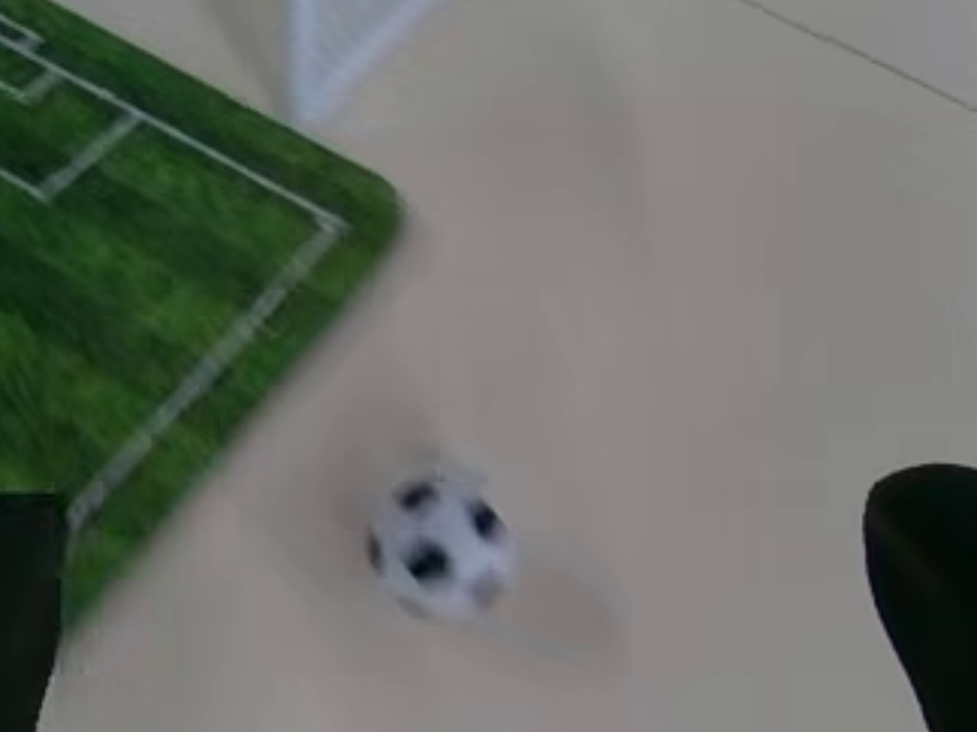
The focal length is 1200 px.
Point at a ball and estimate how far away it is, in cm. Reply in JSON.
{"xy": [435, 540], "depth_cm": 18.5}
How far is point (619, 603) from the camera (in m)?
0.194
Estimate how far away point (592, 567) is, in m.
0.197
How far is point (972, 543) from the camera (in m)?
0.087
